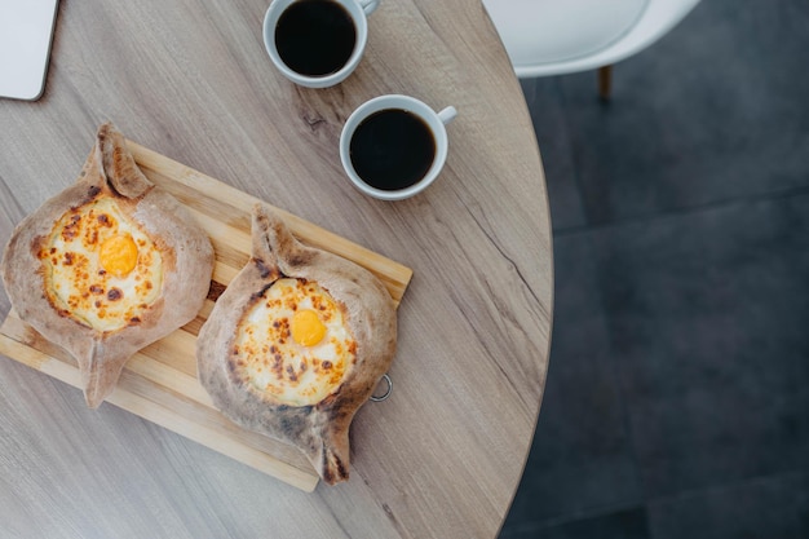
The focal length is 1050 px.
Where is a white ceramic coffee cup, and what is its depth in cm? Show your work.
Pixel: (410, 107)
Edges: (344, 168), (456, 113)
Apparent span = √((456 − 344)² + (168 − 113)²) = 125 px
Actual span ≈ 10.4 cm
Distance = focal length × actual span / apparent span = 1050 × 10.4 / 125 = 87.4 cm
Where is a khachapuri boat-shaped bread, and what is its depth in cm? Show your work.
Pixel: (297, 344)
Edges: (264, 204), (326, 481)
Apparent span = √((326 − 264)² + (481 − 204)²) = 284 px
Actual span ≈ 23.2 cm
Distance = focal length × actual span / apparent span = 1050 × 23.2 / 284 = 85.8 cm
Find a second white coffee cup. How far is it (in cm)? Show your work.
Pixel: (394, 146)
Edges: (345, 172), (456, 113)
Apparent span = √((456 − 345)² + (172 − 113)²) = 126 px
Actual span ≈ 10.5 cm
Distance = focal length × actual span / apparent span = 1050 × 10.5 / 126 = 87.5 cm
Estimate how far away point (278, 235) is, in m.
0.875
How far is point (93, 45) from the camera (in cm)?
90.5
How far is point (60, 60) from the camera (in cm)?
90.6
